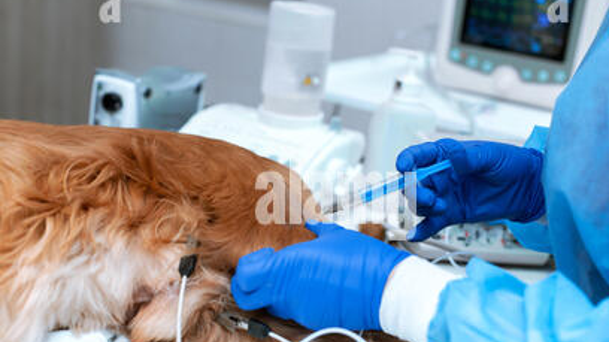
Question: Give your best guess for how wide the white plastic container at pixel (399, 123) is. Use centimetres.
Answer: I'd put it at 7.0 centimetres.

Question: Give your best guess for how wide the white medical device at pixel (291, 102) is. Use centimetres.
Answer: I'd put it at 24.3 centimetres.

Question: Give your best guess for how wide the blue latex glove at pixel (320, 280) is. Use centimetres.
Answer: I'd put it at 8.5 centimetres.

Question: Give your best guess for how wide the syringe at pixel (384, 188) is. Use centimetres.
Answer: I'd put it at 1.2 centimetres.

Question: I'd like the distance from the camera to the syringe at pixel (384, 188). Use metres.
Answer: Roughly 0.866 metres from the viewpoint.

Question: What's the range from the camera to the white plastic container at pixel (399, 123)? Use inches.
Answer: About 44.7 inches.

